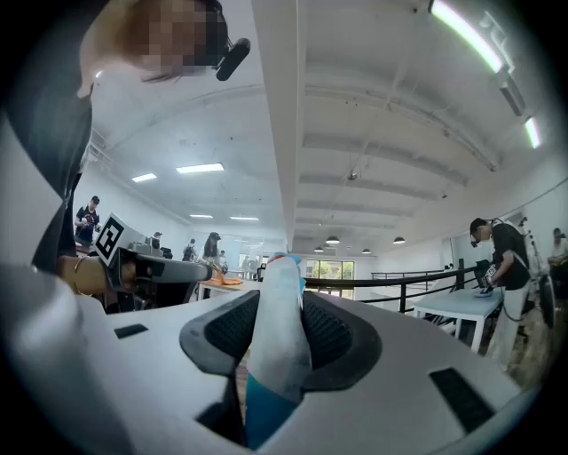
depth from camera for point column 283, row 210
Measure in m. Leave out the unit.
2.60
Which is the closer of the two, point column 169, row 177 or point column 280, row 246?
point column 169, row 177
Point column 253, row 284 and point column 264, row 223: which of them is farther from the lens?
point column 264, row 223
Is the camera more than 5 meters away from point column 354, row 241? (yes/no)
yes
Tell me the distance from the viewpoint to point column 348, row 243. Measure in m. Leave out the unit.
7.48
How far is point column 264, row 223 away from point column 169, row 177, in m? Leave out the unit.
4.55
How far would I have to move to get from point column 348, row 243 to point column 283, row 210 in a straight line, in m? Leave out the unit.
6.38
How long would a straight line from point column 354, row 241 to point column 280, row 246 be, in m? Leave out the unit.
4.48
